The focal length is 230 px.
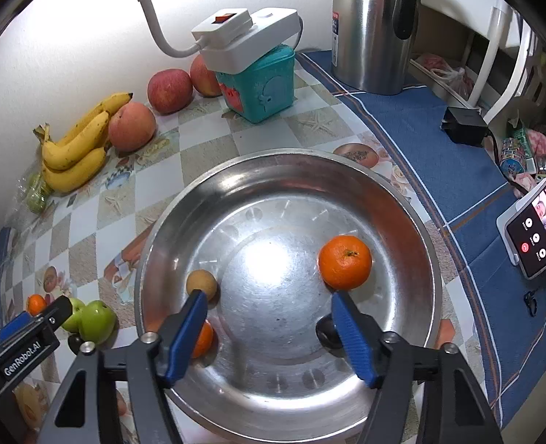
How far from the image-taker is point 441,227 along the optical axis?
6.98 inches

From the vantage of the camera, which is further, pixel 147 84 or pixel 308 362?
pixel 147 84

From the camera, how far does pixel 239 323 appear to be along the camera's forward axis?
0.538 ft

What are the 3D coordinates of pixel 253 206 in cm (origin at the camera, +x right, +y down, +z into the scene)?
(-1.8, -1.4, 20.4)

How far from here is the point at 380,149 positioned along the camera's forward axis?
8.71 inches

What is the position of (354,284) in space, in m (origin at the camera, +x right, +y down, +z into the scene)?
(0.057, 0.043, 0.144)

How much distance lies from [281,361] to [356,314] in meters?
0.094

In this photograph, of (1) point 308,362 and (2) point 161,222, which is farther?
(2) point 161,222

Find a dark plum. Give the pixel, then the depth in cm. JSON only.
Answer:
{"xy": [325, 333], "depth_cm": 13.8}

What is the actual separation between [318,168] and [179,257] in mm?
143

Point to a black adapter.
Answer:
[463, 124]

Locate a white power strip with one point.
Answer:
(243, 37)

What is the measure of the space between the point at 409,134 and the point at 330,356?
10.53 inches

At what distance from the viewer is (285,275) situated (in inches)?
6.98

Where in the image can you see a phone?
[534,228]

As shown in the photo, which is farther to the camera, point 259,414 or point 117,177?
point 117,177

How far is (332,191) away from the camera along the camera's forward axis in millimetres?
193

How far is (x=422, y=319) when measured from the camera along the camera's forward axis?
12.5cm

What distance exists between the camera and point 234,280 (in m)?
0.179

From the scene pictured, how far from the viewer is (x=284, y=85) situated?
230mm

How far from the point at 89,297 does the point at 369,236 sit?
11.92 inches

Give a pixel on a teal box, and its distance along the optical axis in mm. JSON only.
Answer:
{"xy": [259, 82], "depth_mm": 206}

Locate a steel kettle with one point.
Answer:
[370,35]
